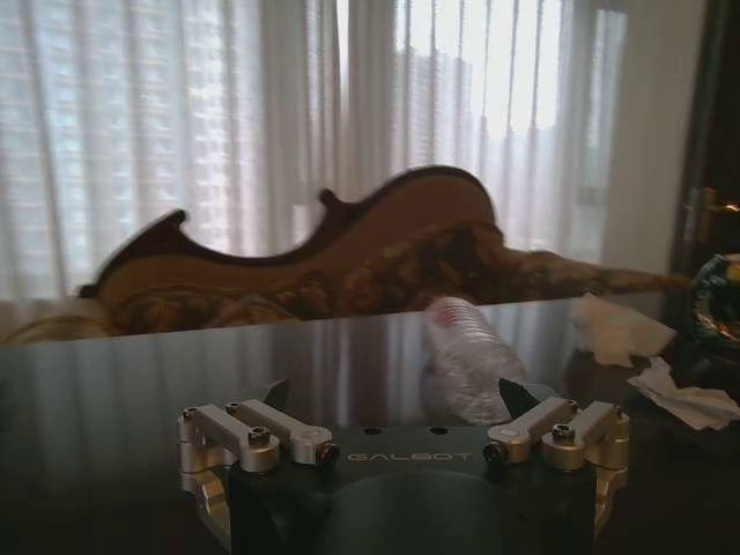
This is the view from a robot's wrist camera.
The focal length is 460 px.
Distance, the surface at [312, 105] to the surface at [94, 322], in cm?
Roughly 151.5 centimetres.

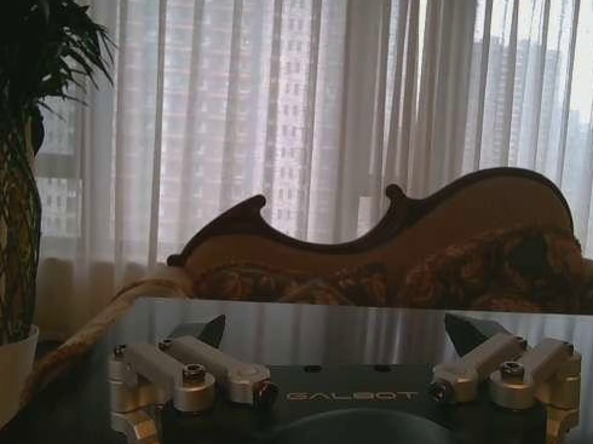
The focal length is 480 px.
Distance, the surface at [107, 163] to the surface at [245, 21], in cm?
Roughly 101.2 centimetres.

